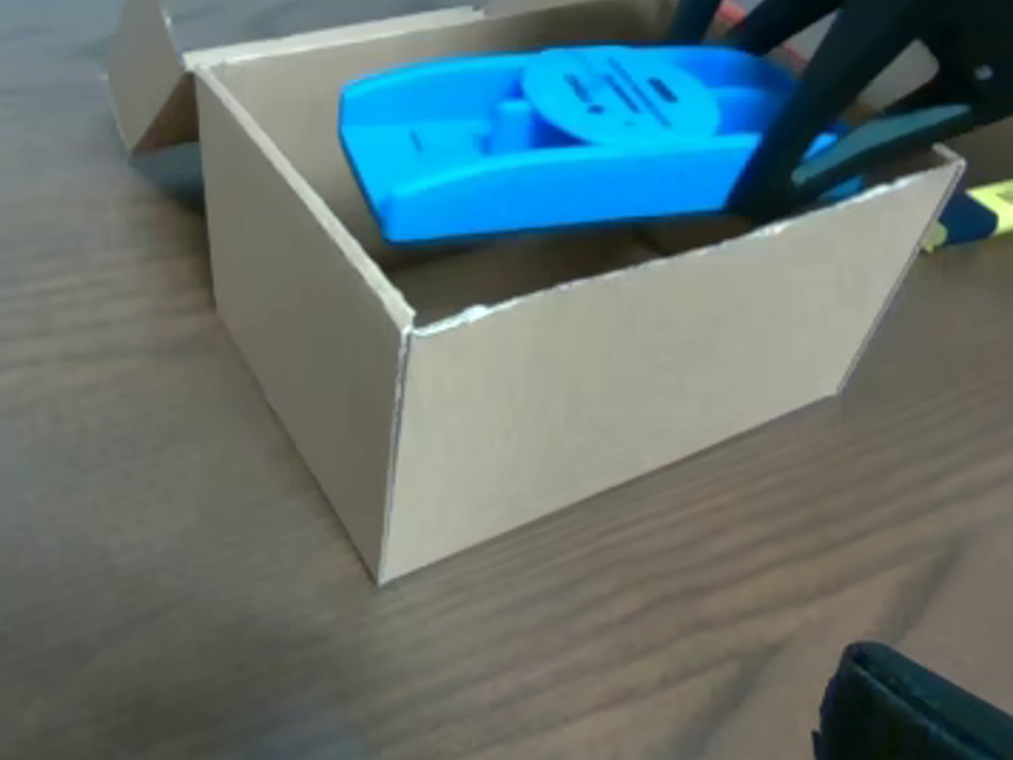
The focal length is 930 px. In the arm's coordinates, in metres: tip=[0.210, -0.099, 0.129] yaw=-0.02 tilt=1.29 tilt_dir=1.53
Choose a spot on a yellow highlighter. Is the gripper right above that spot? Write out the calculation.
Yellow highlighter: at (1011, 206)
Spot straight below the gripper: below the picture
Gap right in the picture ≈ 0.291 m
Gap up in the picture ≈ 0.310 m
Picture right, in the arm's axes = (cos(yaw), sin(yaw)) = (cos(-0.02), sin(-0.02)) = (1.000, -0.020)
Picture up, in the arm's axes = (-sin(yaw), cos(yaw)) = (0.020, 1.000)
Move = gap right * picture right + gap up * picture up = 0.291 * (1.000, -0.020) + 0.310 * (0.020, 1.000) = (0.297, 0.304) m
Goal = tip + move = (0.210, -0.099) + (0.297, 0.304) = (0.507, 0.205) m
Distance to move = sqrt(0.297^2 + 0.304^2) = 0.425 m
Lined up (within 0.02 m)? 0.425 >= 0.02, so no
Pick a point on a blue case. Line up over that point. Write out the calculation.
Blue case: at (556, 138)
Spot straight below the gripper: below the picture
Gap right in the picture ≈ 0.044 m
Gap up in the picture ≈ 0.162 m
Picture right, in the arm's axes = (cos(yaw), sin(yaw)) = (cos(-0.02), sin(-0.02)) = (1.000, -0.020)
Picture up, in the arm's axes = (-sin(yaw), cos(yaw)) = (0.020, 1.000)
Move = gap right * picture right + gap up * picture up = 0.044 * (1.000, -0.020) + 0.162 * (0.020, 1.000) = (0.047, 0.161) m
Goal = tip + move = (0.210, -0.099) + (0.047, 0.161) = (0.257, 0.062) m
Distance to move = sqrt(0.047^2 + 0.161^2) = 0.168 m
Lined up already (within 0.02 m)? 0.168 >= 0.02, so no
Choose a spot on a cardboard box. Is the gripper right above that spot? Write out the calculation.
Cardboard box: at (499, 374)
Spot straight below the gripper: below the picture
Gap right in the picture ≈ 0.034 m
Gap up in the picture ≈ 0.123 m
Picture right, in the arm's axes = (cos(yaw), sin(yaw)) = (cos(-0.02), sin(-0.02)) = (1.000, -0.020)
Picture up, in the arm's axes = (-sin(yaw), cos(yaw)) = (0.020, 1.000)
Move = gap right * picture right + gap up * picture up = 0.034 * (1.000, -0.020) + 0.123 * (0.020, 1.000) = (0.036, 0.122) m
Goal = tip + move = (0.210, -0.099) + (0.036, 0.122) = (0.246, 0.023) m
Distance to move = sqrt(0.036^2 + 0.122^2) = 0.127 m
Lined up (within 0.02 m)? 0.127 >= 0.02, so no
